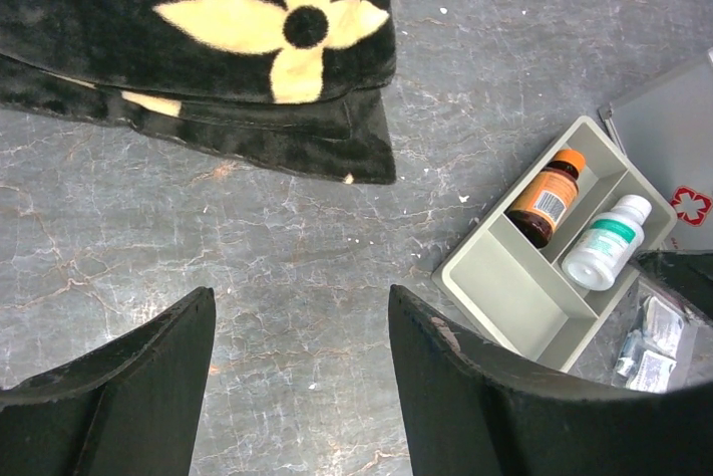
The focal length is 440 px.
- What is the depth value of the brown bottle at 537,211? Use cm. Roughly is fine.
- 38 centimetres
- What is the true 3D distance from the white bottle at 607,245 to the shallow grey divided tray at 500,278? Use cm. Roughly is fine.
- 9 centimetres
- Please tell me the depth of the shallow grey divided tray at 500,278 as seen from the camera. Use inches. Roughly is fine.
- 16 inches
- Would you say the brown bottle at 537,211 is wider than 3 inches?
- no
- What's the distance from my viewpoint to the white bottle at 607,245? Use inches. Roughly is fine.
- 15 inches
